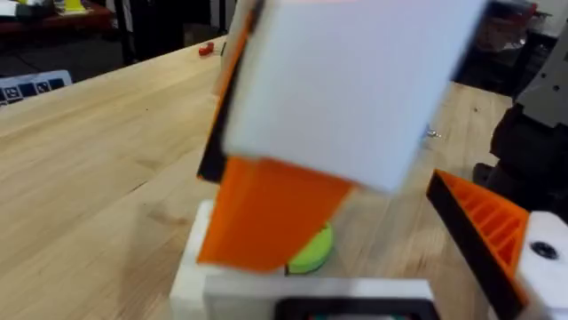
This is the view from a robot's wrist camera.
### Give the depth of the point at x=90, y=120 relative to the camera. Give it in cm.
Somewhere near 51.6 cm.

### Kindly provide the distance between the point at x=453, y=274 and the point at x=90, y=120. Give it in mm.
Close to 552 mm.

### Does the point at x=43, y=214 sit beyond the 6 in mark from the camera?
Yes

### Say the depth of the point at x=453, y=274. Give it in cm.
It's about 35.5 cm away.

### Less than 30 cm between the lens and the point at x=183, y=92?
No

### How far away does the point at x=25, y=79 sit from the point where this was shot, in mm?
Around 1284 mm.

